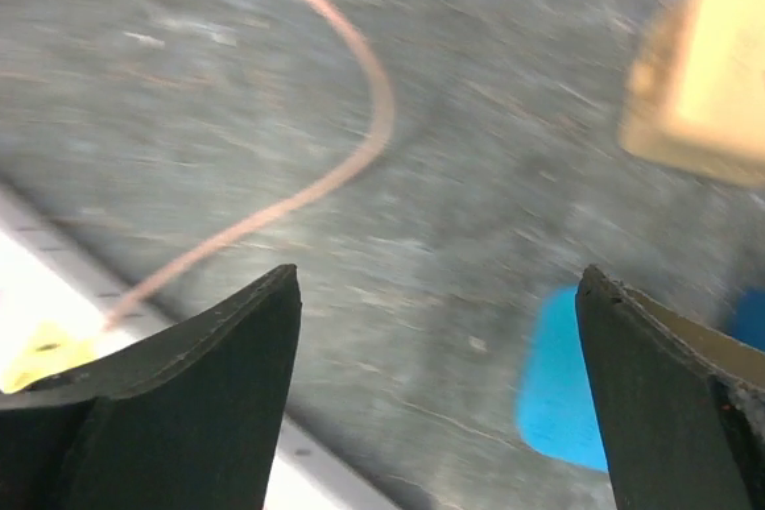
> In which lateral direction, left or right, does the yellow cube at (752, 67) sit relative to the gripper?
To line up with the yellow cube at (752, 67), the gripper must shift right.
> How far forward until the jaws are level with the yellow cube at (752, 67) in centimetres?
Along where the gripper points, the separation between its tips and the yellow cube at (752, 67) is 6.4 cm.
